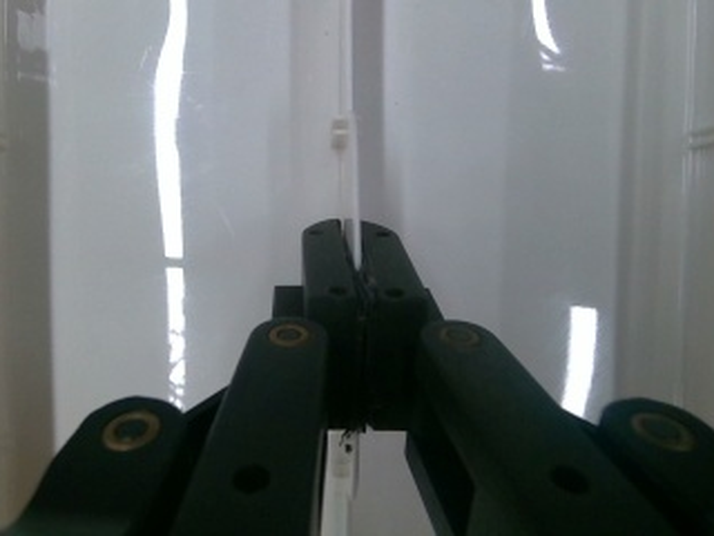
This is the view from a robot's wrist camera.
the surface at (630, 184) camera distance: 18.2 centimetres
the surface at (369, 141) camera distance: 17.8 centimetres
the surface at (88, 45) camera distance: 17.4 centimetres
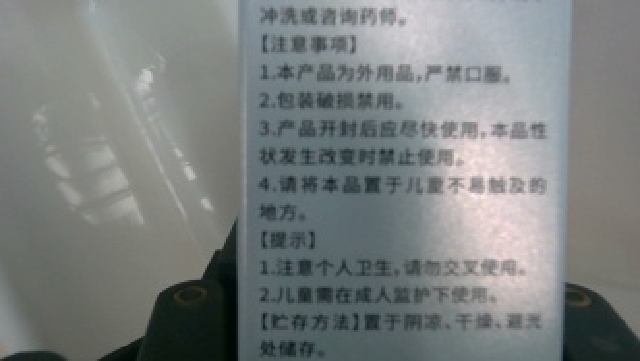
the box @ (401, 163) camera distance: 5.9 centimetres
the surface at (147, 107) camera distance: 21.1 centimetres
the surface at (621, 2) camera distance: 23.2 centimetres
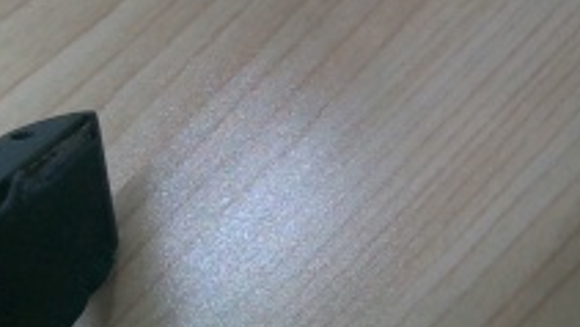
the surface at (507, 39) camera distance: 10.9 centimetres
the surface at (26, 174) camera distance: 7.3 centimetres
the surface at (133, 179) camera distance: 10.6 centimetres
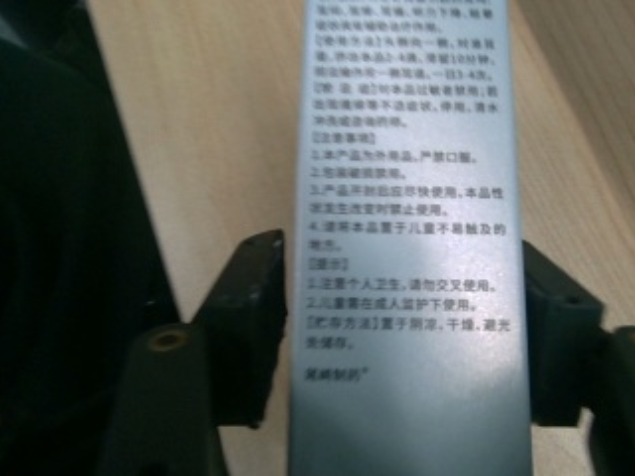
the small silvery carton @ (407, 238) camera distance: 6.6 centimetres
the surface at (395, 407) camera distance: 6.2 centimetres
the surface at (522, 32) camera distance: 16.4 centimetres
